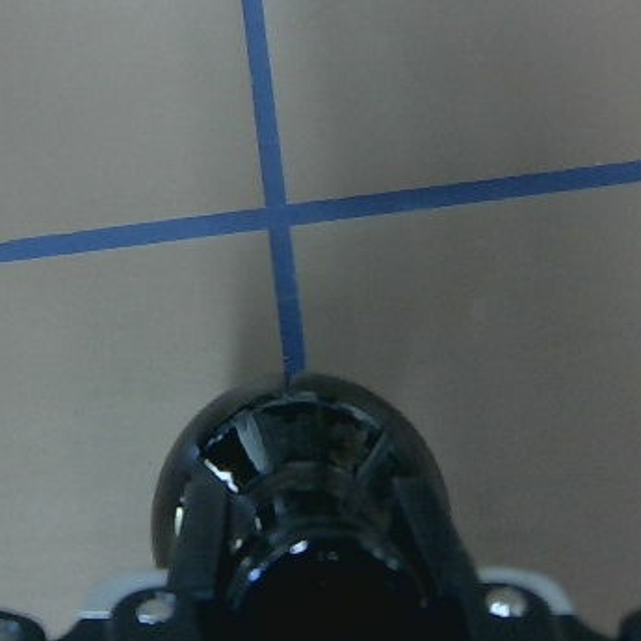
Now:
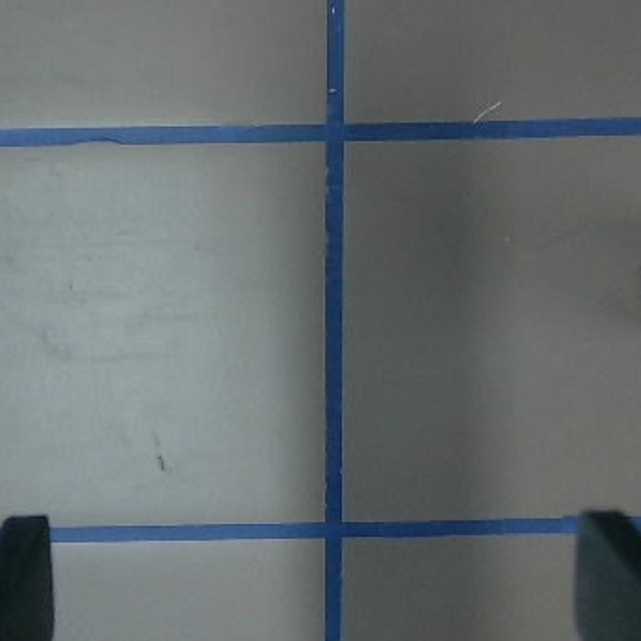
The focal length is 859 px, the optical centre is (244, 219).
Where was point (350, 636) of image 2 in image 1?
out of view
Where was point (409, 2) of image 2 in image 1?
out of view
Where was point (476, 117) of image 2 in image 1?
out of view
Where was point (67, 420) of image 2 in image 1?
out of view
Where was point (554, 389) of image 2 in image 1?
out of view
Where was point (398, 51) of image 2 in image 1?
out of view
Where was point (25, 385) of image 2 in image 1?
out of view
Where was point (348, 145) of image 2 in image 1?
out of view
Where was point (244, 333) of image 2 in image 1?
out of view
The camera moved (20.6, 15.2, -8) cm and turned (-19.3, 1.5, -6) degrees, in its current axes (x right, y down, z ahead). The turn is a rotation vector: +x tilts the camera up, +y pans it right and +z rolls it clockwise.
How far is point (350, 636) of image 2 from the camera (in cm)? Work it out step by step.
Match in image 1: out of view, so can't triangulate
Depth by eye: about 52.7 cm
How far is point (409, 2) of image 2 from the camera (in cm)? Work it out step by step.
Match in image 1: out of view, so can't triangulate
Depth by eye: about 47.1 cm
